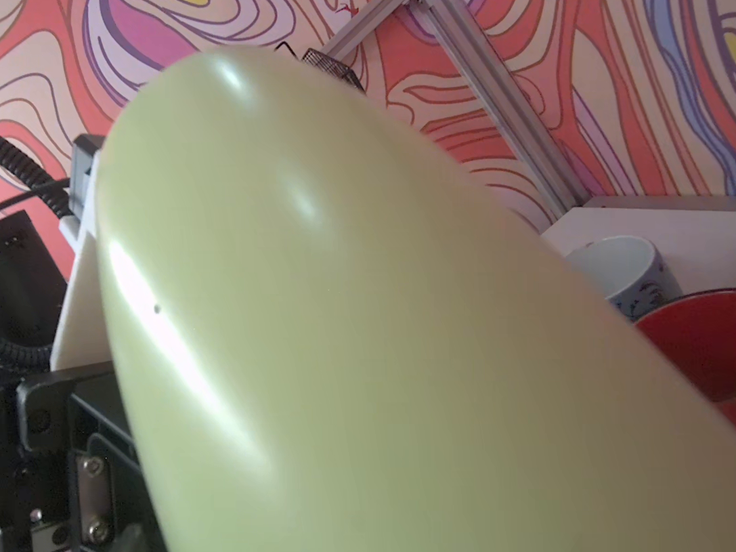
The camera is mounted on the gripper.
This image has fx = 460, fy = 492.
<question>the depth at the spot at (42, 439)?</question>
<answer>4.9 in</answer>
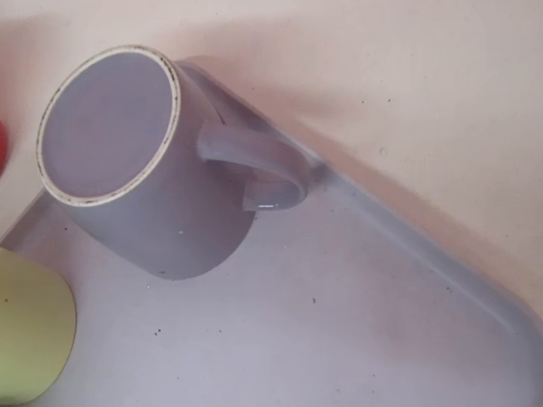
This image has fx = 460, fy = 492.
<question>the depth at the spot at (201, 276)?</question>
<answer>9.8 in</answer>
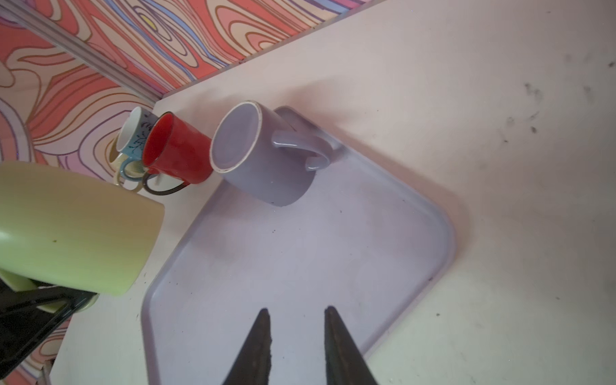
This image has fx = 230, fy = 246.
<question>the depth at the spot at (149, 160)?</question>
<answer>13.8 in</answer>
